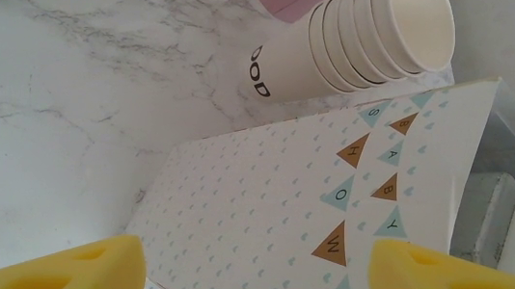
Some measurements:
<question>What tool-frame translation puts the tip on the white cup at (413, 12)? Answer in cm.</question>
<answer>right by 10.8cm / up by 2.3cm / forward by 21.0cm</answer>
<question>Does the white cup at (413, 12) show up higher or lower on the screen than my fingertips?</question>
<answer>higher</answer>
